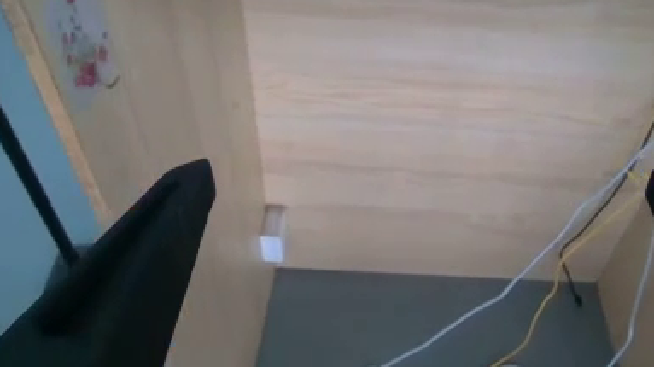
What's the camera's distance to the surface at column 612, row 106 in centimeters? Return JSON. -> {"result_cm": 87.1}
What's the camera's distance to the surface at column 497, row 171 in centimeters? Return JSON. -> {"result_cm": 98.7}
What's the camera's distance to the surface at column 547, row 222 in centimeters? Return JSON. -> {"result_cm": 106.9}
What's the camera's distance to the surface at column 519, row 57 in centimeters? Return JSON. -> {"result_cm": 82.7}
